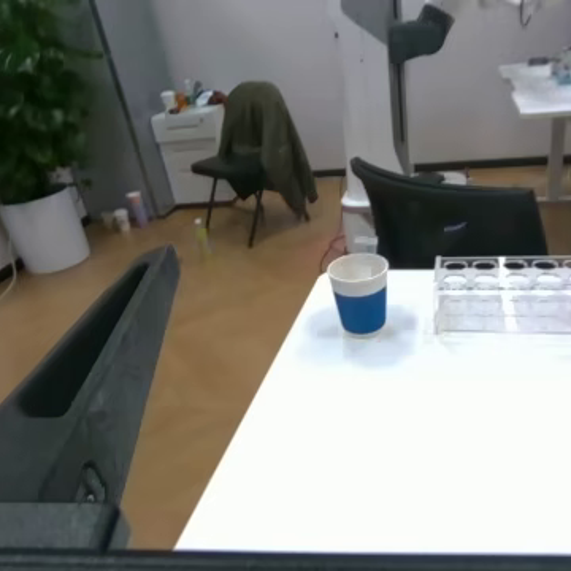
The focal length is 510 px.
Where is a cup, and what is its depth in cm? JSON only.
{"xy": [359, 272], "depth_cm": 67.3}
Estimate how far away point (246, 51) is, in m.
3.32
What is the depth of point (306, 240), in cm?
272.1
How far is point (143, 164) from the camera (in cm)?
311.8
